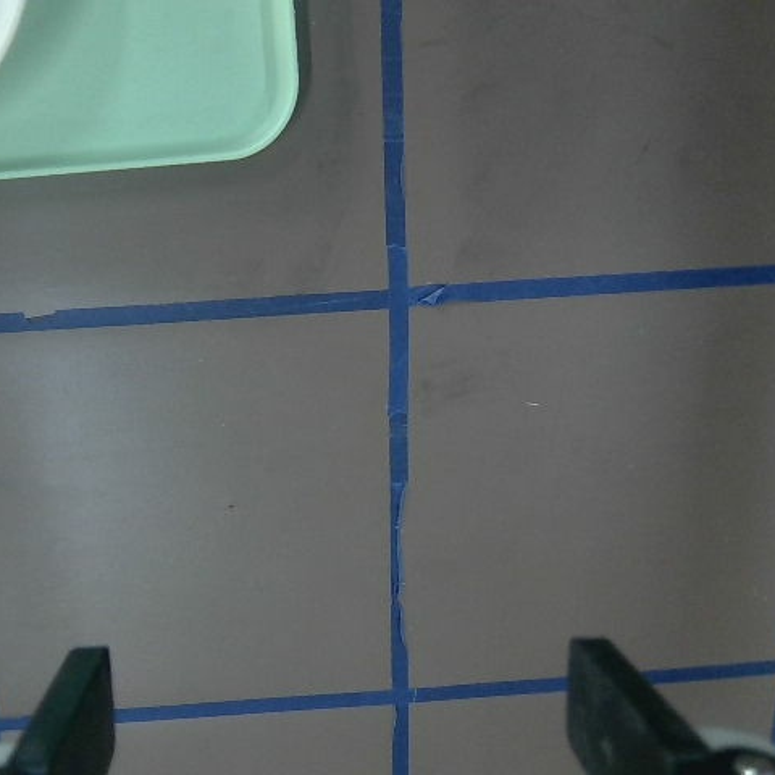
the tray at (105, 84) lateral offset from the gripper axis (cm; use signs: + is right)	-9.4
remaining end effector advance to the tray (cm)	20.5
